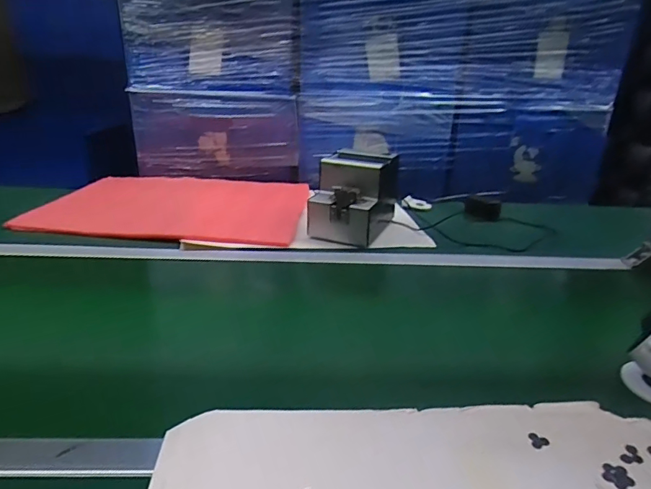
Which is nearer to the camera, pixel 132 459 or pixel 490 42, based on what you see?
pixel 132 459

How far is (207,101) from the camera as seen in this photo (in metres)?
1.175

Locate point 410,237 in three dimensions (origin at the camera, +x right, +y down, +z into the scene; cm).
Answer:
(17.2, -1.3, 96.4)

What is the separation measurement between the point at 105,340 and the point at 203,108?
60.9 cm

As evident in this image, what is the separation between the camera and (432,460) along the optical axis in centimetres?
43.9

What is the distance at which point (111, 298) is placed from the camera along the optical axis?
1.160 m

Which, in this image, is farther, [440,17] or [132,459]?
[440,17]

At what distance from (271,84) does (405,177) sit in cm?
42.7

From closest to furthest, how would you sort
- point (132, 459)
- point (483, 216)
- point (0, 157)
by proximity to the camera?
point (132, 459), point (483, 216), point (0, 157)

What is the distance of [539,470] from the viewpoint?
437 millimetres

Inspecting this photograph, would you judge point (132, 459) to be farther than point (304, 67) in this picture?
No

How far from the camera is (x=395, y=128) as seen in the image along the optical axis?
1215mm

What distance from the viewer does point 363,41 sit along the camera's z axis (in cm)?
116.5

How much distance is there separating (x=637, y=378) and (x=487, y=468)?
0.814 ft

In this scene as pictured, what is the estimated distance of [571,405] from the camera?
0.508 metres

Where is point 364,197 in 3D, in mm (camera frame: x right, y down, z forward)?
(75, -90, 908)

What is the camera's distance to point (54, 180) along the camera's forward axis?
2.519 meters

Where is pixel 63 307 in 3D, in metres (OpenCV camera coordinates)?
(-0.604, 0.145, 1.103)

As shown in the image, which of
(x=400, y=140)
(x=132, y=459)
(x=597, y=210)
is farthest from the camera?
(x=400, y=140)

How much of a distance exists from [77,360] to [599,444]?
1066 millimetres

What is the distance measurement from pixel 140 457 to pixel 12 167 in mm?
2442

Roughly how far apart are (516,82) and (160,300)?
109.2 cm

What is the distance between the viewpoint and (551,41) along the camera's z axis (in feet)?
3.972
